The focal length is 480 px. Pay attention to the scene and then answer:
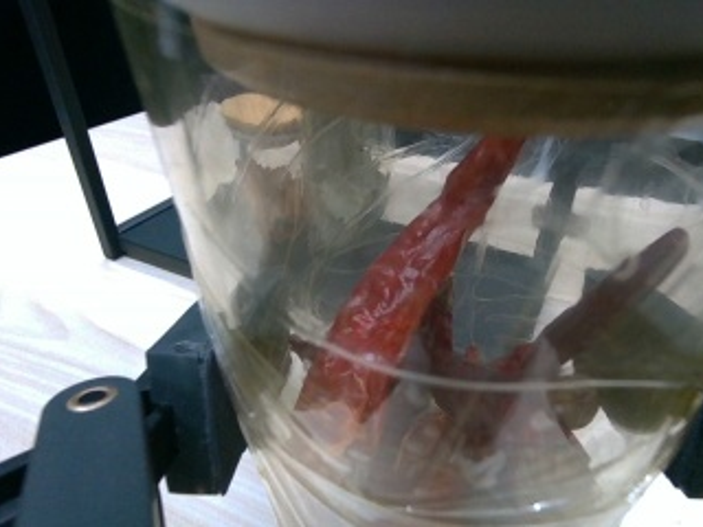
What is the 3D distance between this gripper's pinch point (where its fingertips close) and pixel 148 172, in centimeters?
44.2

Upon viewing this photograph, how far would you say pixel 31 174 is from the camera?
483mm

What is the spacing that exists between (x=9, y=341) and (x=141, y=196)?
7.21 inches

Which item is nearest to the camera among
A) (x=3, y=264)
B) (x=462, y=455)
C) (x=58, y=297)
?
(x=462, y=455)

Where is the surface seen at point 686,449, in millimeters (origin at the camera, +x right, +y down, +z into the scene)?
(54, 30, 72)

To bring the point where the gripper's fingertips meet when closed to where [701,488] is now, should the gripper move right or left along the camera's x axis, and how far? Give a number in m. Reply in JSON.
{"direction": "right", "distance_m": 0.038}

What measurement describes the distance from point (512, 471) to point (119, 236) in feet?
1.14

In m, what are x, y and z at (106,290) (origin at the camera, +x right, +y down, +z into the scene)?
(-0.161, 0.018, 0.328)

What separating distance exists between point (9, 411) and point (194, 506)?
0.379 feet

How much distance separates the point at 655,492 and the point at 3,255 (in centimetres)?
43.3

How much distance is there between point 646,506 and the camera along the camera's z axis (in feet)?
0.64

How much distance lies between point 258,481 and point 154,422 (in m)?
0.16

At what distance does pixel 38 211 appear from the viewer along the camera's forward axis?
41.9cm

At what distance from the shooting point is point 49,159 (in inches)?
20.22

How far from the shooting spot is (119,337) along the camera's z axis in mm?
291

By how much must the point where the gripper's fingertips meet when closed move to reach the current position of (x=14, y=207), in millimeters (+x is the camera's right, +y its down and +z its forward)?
(-303, -54, 316)

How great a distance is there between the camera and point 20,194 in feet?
1.47

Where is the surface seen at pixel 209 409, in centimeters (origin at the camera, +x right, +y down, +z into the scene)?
(-2.1, 2.2, 7.4)

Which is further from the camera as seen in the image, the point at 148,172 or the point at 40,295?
the point at 148,172

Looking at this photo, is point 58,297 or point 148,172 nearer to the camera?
point 58,297

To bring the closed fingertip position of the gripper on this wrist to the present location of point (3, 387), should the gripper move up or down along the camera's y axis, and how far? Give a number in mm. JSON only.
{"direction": "down", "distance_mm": 58}

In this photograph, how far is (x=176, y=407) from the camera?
2.91 inches

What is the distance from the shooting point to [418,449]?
63mm

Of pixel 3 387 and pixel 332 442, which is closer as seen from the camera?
pixel 332 442

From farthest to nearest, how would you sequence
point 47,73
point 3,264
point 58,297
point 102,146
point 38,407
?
point 102,146 > point 3,264 > point 58,297 > point 47,73 > point 38,407

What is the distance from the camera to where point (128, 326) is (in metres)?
0.30
